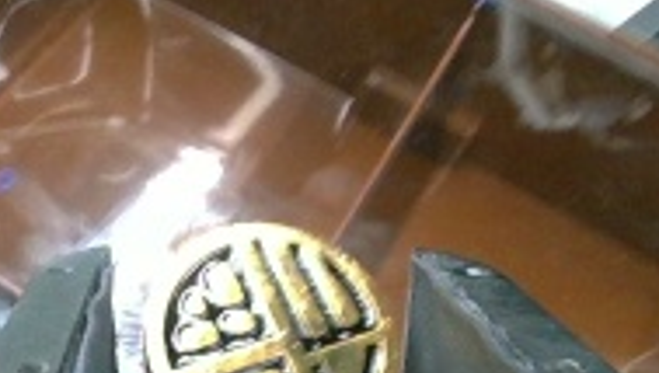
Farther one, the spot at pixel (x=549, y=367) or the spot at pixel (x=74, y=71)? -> the spot at pixel (x=74, y=71)
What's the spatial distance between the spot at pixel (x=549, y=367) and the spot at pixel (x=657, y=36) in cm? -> 15.4 cm
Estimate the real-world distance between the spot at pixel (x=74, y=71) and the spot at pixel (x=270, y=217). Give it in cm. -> 7.6 cm
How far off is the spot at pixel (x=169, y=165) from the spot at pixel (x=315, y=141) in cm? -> 4.5 cm
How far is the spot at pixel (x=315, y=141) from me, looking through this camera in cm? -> 23.4 cm
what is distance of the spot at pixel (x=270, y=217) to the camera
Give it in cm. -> 21.6 cm
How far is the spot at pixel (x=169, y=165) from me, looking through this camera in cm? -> 21.6 cm
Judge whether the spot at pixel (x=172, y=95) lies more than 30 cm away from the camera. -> no
